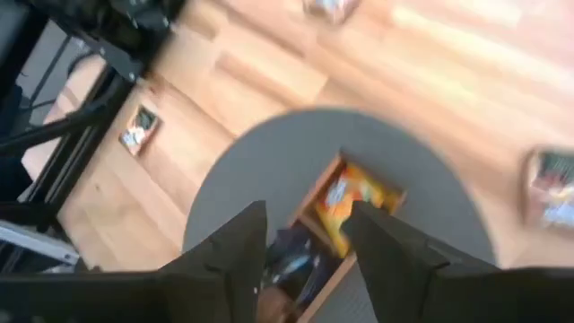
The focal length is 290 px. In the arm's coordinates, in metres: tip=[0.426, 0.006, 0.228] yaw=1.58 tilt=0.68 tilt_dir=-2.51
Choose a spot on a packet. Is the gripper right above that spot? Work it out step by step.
Packet: pixel (555, 183)
Where the gripper would land: (386, 214)
Error right in the picture ≈ 0.147 m
Error up in the picture ≈ 0.028 m
Picture right, in the arm's axes = (cos(yaw), sin(yaw)) = (cos(1.58), sin(1.58)) = (-0.009, 1.000)
Picture up, in the arm's axes = (-sin(yaw), cos(yaw)) = (-1.000, -0.009)
Move = error right * picture right + error up * picture up = 0.147 * (-0.009, 1.000) + 0.028 * (-1.000, -0.009) = (-0.029, 0.147) m
Target = tip + move = (0.426, 0.006) + (-0.029, 0.147) = (0.397, 0.153) m
Length of the move = sqrt((-0.029)^2 + 0.147^2) = 0.150 m
Lined up (within 0.02 m)? 0.150 >= 0.02, so no
